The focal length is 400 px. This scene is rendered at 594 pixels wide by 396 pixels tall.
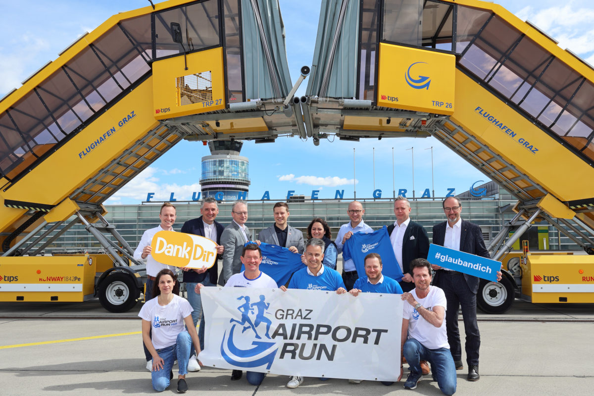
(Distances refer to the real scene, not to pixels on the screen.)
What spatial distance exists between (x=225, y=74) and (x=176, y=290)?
4902 mm

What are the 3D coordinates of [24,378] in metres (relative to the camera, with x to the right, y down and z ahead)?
(-3.22, 2.13, 4.71)

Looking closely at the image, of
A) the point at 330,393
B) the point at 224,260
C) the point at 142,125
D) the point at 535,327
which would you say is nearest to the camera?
the point at 330,393

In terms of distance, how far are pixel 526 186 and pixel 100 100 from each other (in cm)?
999

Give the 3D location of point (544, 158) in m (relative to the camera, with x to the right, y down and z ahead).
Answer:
(5.13, -0.82, 8.26)

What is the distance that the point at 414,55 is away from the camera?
26.0ft

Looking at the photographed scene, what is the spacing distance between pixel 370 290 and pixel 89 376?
3.49 m

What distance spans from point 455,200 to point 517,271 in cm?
551

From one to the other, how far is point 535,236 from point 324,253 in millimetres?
33505

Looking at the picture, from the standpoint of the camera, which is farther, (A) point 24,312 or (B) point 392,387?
(A) point 24,312

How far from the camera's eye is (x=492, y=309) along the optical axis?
8.81m

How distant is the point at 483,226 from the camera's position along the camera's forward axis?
39000 millimetres

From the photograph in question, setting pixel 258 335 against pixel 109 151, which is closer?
pixel 258 335

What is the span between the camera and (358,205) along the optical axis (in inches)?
240

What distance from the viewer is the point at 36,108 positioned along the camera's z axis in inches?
364

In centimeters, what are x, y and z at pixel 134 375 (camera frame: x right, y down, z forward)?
(-196, 214, 480)

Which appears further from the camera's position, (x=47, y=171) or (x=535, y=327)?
(x=47, y=171)

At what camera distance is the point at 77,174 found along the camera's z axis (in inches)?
360

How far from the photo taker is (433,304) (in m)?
4.39

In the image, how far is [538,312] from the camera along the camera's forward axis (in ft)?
30.2

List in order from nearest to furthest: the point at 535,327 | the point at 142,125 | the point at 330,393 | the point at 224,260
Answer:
the point at 330,393, the point at 224,260, the point at 535,327, the point at 142,125

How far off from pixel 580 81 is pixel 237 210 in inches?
298

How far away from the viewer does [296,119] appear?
868cm
